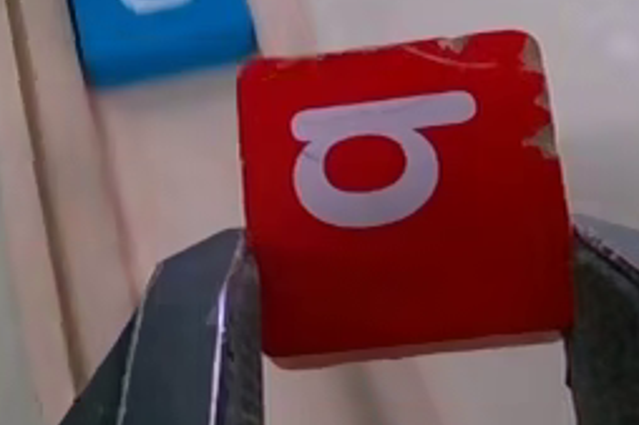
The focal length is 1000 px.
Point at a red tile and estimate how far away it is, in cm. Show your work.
Location: (408, 237)
Edge pixels: (248, 216), (561, 180)
Apparent span = √((561 - 248)² + (216 - 180)²) = 315 px
True span ≈ 3.0 cm
Depth = focal length × true span / apparent span = 1000 × 3.0 / 315 = 9.5 cm
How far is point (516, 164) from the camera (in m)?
0.095
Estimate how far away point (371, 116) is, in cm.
9.8
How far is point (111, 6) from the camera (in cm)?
18.4
